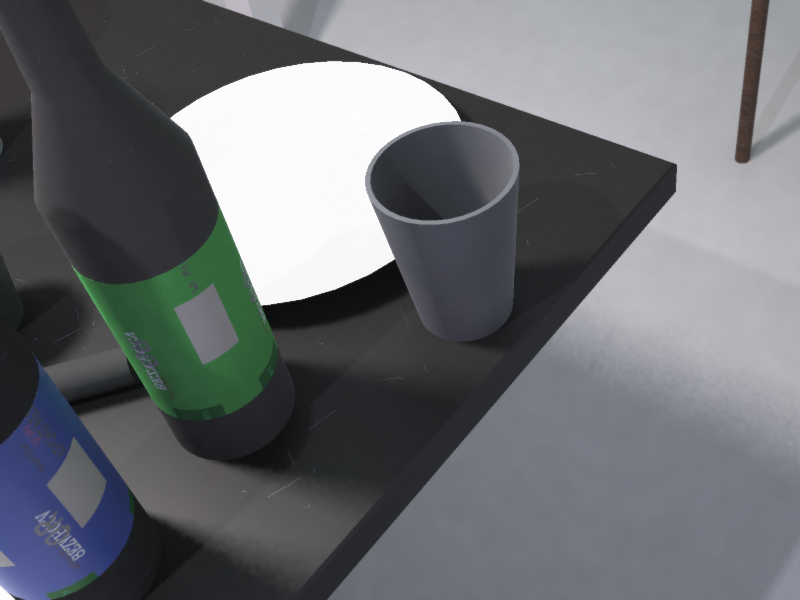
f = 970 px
1. Estimate the camera's range to the cup seen at <457, 251>. Round it.
51 centimeters.
2. The spot at <121, 543> and the spot at <702, 102>: which is further from the camera?
The spot at <702, 102>.
3. Which one is less deep in the scene, the spot at <514, 6> or the spot at <224, 123>?
The spot at <224, 123>.
